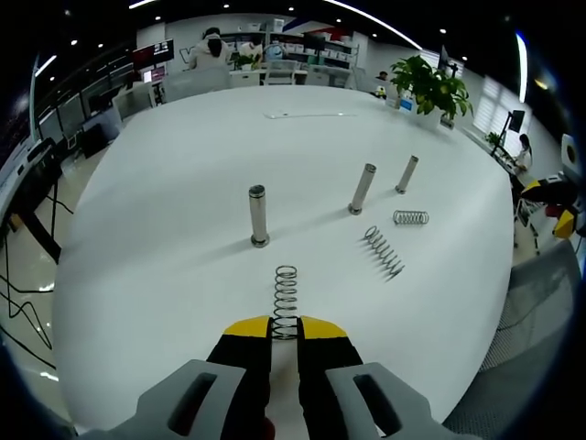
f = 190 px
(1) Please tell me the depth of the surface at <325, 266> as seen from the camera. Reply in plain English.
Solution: From where the picture was taken, the surface at <325, 266> is about 16.3 centimetres away.
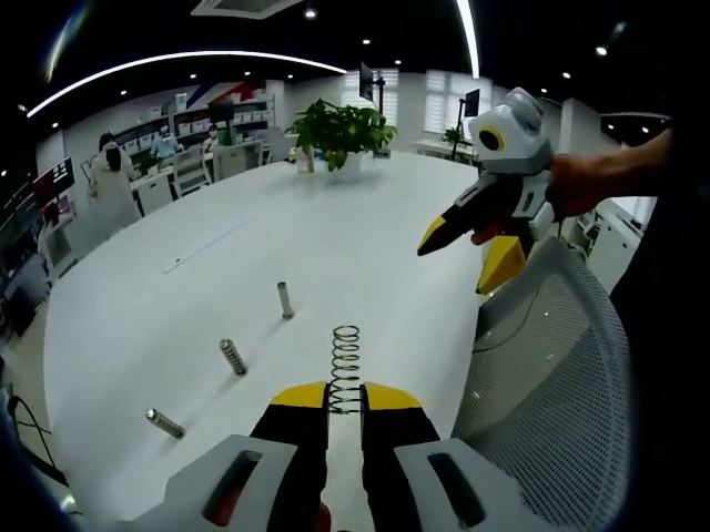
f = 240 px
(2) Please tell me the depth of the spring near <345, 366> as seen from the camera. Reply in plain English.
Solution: From where the picture was taken, the spring near <345, 366> is about 25.9 centimetres away.
